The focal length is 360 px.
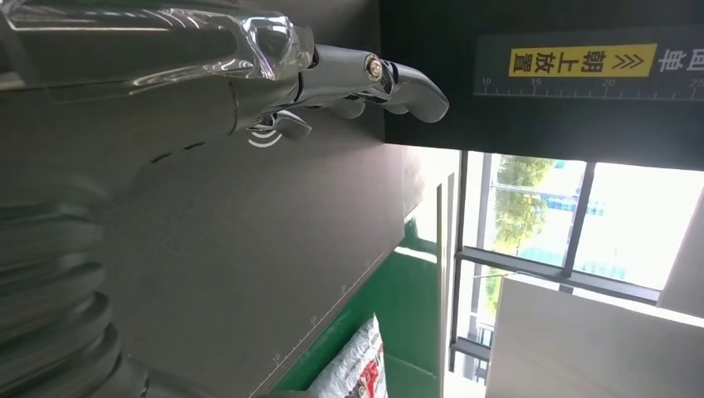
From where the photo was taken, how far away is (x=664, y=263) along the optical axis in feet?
7.328

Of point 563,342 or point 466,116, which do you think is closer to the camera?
point 466,116

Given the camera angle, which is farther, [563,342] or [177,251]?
[563,342]

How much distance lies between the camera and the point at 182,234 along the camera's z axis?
0.617ft

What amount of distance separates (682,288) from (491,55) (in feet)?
8.248

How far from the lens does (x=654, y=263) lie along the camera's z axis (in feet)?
7.435

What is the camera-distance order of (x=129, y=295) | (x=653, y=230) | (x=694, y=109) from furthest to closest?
1. (x=653, y=230)
2. (x=694, y=109)
3. (x=129, y=295)

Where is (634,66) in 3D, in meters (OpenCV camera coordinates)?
(0.203, -0.097, 0.255)

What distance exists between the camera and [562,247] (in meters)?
2.615

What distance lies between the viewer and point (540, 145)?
31.3cm

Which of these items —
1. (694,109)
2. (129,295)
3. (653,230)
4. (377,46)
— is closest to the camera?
(129,295)

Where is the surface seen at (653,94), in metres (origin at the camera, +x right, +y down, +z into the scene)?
(0.217, -0.078, 0.256)

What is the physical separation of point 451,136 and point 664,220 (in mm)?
2578

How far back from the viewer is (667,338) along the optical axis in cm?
191.1

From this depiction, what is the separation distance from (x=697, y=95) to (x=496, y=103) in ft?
0.432

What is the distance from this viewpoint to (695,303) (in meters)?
1.986

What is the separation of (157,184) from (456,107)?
0.878ft

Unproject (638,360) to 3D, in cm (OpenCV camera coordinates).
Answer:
(161.9, 89.7, 201.2)

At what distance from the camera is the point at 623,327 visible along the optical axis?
2.018 metres

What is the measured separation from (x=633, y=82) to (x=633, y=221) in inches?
101.48

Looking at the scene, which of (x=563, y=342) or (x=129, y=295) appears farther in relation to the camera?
(x=563, y=342)

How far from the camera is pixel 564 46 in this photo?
10.77 inches

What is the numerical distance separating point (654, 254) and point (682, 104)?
8.702ft
